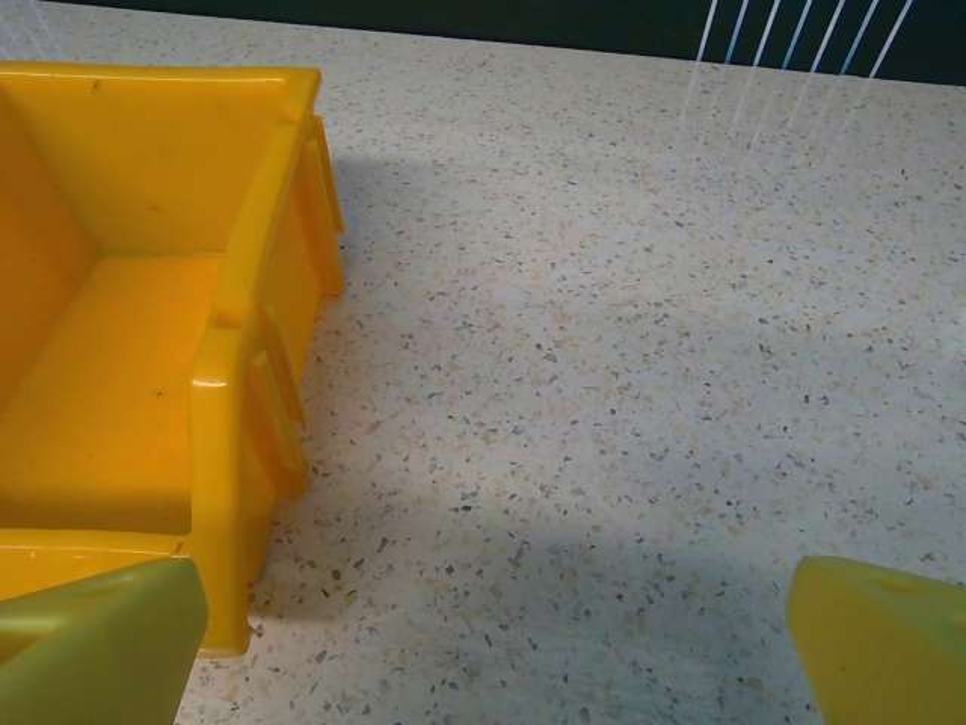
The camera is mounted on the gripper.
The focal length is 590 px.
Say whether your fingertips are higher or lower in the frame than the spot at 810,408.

lower

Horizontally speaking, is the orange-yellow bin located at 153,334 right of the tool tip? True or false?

false

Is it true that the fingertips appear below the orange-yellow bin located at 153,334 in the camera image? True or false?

true

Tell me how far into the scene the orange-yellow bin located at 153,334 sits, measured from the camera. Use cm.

~22.7 cm

